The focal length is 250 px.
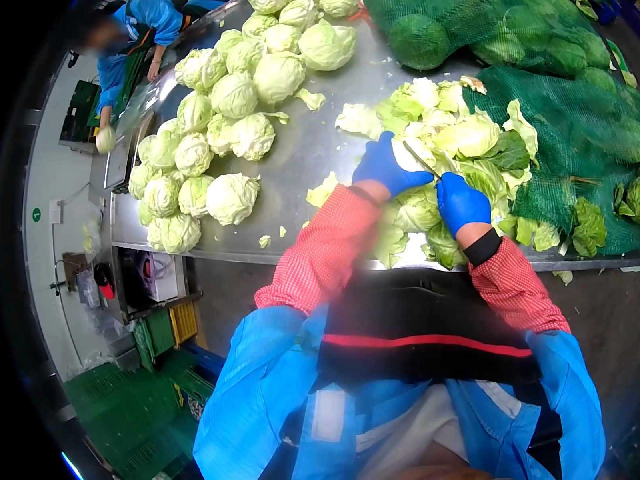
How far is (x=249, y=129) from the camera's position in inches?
20.17

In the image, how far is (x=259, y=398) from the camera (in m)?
0.173

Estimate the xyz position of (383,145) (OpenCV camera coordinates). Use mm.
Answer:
(106, -164, 396)

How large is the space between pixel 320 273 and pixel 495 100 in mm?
494

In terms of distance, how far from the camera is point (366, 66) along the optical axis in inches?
19.70

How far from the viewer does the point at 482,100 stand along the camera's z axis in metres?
0.378

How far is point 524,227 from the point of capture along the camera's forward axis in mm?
360

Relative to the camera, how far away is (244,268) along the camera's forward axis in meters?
1.506

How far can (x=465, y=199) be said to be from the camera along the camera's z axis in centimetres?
32.0

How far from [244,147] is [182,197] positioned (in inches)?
8.79

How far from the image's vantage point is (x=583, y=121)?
25.1 centimetres

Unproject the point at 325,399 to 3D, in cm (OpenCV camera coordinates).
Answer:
(-0.2, 12.3, 16.3)

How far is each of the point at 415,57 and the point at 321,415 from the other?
589 millimetres

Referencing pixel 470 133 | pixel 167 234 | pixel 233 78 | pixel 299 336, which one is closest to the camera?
pixel 299 336

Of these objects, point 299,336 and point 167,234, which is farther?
point 167,234

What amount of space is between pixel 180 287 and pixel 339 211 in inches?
65.13

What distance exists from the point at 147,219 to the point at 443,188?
876mm

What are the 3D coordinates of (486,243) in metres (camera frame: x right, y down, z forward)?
(0.255, 0.006, 0.318)

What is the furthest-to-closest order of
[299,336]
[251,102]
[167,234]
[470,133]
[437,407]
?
1. [167,234]
2. [251,102]
3. [470,133]
4. [299,336]
5. [437,407]

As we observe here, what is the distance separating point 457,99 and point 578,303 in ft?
4.594

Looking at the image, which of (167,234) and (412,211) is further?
(167,234)

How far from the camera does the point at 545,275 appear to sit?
3.071ft

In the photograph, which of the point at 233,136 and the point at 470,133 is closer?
the point at 470,133
